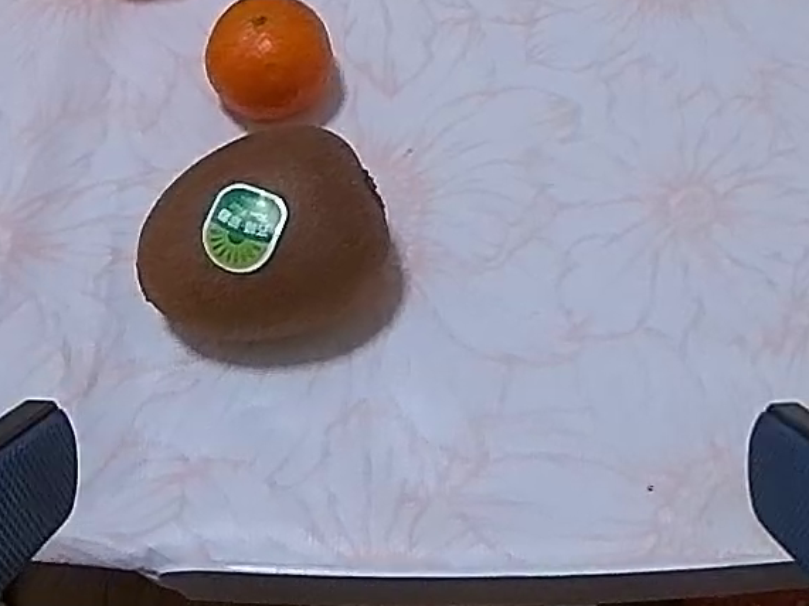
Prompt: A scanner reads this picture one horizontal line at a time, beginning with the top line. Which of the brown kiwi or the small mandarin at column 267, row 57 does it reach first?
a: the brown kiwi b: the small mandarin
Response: b

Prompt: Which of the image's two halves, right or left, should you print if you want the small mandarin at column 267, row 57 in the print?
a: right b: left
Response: b

